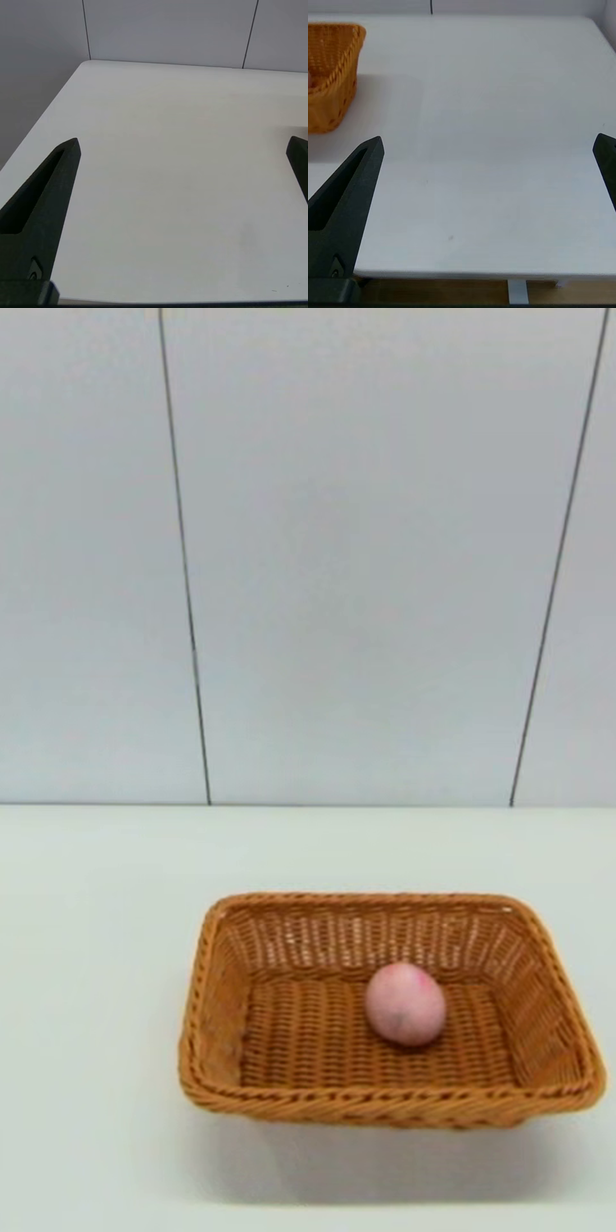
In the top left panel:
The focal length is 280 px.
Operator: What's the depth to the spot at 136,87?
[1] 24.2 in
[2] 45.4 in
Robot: 1
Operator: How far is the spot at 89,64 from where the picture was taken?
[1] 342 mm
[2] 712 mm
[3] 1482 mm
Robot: 2
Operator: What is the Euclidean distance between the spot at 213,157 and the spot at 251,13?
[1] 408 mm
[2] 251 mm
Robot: 1
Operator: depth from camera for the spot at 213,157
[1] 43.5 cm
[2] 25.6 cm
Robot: 1
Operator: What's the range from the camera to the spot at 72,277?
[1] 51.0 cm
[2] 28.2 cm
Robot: 2
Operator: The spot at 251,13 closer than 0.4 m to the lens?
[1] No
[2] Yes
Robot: 1
